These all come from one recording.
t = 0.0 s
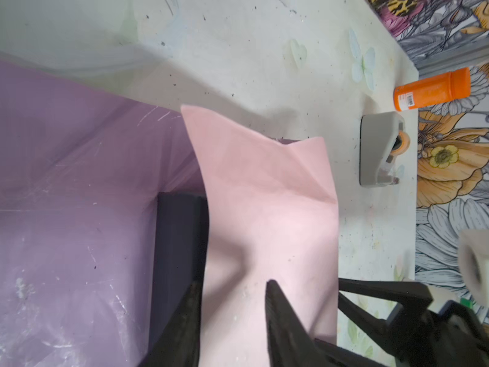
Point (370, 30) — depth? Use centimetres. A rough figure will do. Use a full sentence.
Relative to the camera, point (370, 30) sits at a depth of 40 cm.
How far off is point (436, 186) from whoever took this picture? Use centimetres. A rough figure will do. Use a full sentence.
Seen from the camera, point (436, 186) lies at a depth of 61 cm.
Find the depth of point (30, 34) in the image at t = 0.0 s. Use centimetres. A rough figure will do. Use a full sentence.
Point (30, 34) in the image at t = 0.0 s has a depth from the camera of 11 cm.
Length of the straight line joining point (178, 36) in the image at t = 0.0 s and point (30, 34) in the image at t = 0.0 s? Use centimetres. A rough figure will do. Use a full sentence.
Measured point to point, point (178, 36) in the image at t = 0.0 s and point (30, 34) in the image at t = 0.0 s are 10 cm apart.
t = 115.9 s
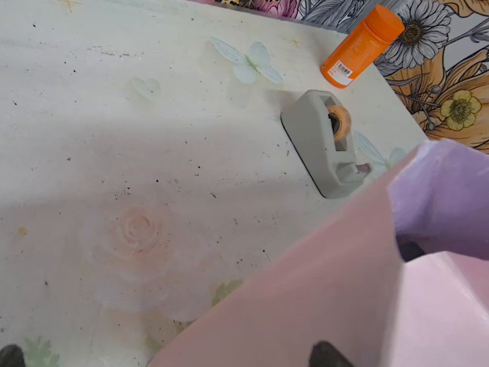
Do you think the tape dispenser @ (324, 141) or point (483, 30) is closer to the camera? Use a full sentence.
Of the tape dispenser @ (324, 141) and point (483, 30), the shallower in depth is the tape dispenser @ (324, 141).
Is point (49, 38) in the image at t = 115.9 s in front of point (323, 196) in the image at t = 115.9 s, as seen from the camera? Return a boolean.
True
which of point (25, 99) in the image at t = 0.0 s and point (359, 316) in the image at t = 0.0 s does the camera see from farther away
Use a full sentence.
Of point (25, 99) in the image at t = 0.0 s and point (359, 316) in the image at t = 0.0 s, the more remote from the camera is point (359, 316) in the image at t = 0.0 s.
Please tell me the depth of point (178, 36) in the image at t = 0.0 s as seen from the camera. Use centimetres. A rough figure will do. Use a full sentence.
The camera is separated from point (178, 36) in the image at t = 0.0 s by 17 cm.
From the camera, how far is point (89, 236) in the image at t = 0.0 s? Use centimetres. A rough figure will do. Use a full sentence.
Point (89, 236) in the image at t = 0.0 s appears at a camera distance of 13 cm.
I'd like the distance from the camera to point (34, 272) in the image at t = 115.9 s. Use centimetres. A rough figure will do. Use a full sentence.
Relative to the camera, point (34, 272) in the image at t = 115.9 s sits at a depth of 21 cm.
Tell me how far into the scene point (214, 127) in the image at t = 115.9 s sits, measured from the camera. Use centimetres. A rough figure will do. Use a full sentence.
The range from the camera to point (214, 127) in the image at t = 115.9 s is 38 cm.
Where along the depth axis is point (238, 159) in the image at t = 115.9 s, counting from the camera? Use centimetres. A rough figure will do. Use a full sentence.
The z-distance from the camera to point (238, 159) in the image at t = 115.9 s is 38 cm.
